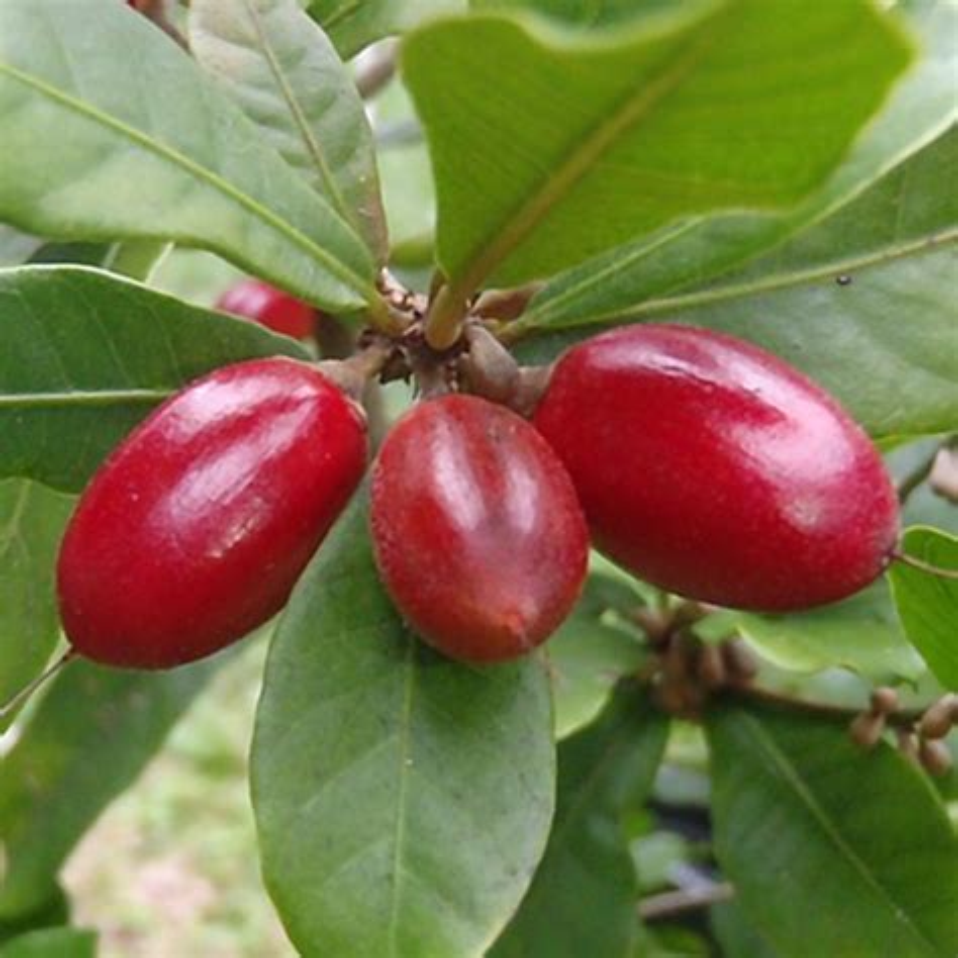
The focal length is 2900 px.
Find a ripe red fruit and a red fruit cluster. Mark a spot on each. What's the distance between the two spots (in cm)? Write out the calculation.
Ripe red fruit: pixel (718, 467), depth ≈ 18.3 cm
Red fruit cluster: pixel (477, 502), depth ≈ 18.2 cm
Offset across the image ≈ 1.5 cm
Depth offset = 18.3 − 18.2 = 0.1 cm
Straight-line distance = √(offset across the image² + depth offset²) = √(1.5² + 0.1²) = 1.5 cm
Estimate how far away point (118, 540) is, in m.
0.184
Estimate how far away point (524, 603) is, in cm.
18.0
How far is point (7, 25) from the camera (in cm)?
18.1
